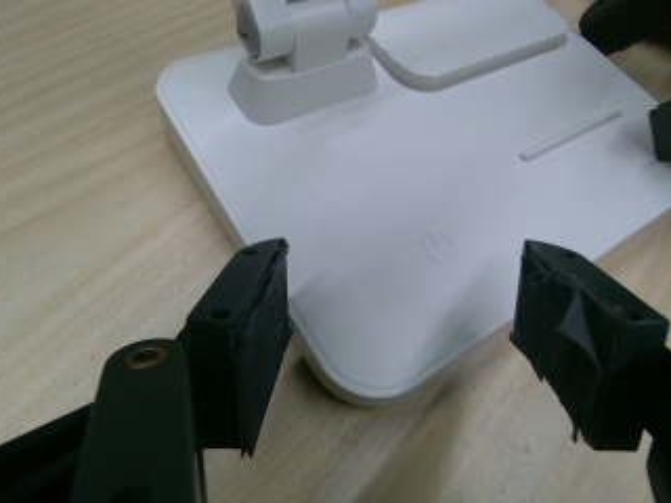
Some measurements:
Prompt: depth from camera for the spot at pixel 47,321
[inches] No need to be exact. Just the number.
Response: 5

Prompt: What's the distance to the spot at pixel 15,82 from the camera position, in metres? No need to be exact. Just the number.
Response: 0.16

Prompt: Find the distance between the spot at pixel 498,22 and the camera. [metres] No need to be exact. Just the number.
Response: 0.17

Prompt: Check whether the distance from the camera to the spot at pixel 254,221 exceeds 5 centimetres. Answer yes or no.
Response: Yes

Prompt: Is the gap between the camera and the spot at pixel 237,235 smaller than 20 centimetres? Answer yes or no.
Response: Yes

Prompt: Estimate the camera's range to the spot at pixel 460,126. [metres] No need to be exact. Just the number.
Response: 0.15

